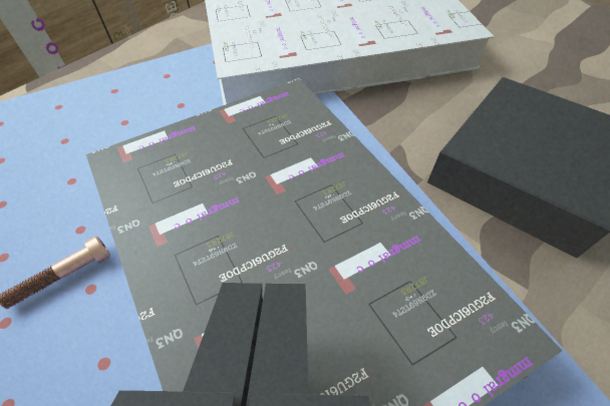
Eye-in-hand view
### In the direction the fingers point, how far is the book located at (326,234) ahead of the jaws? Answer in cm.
4.9 cm

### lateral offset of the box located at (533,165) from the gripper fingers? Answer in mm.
123 mm to the right

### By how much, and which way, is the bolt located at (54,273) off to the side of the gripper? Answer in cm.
10.3 cm to the left

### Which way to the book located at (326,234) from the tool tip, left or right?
right

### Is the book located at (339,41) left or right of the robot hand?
right

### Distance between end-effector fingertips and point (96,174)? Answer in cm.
12.3 cm

